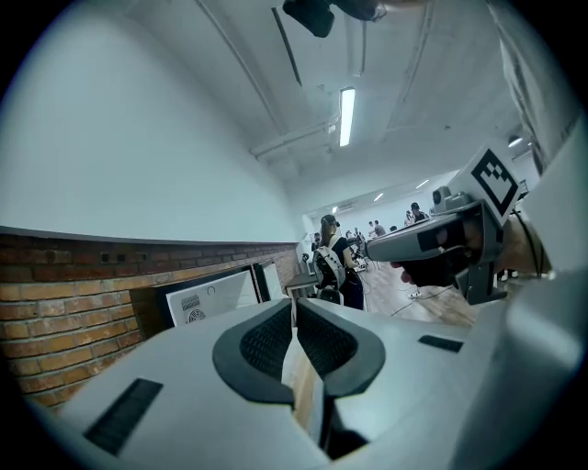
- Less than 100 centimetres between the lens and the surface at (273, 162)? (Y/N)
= N
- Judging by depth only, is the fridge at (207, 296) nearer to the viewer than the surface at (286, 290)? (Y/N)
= Y
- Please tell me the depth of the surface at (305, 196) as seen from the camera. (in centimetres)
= 335.5
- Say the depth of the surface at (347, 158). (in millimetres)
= 3061
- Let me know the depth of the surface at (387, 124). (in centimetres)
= 211.4
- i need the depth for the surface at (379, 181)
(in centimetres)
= 292.9
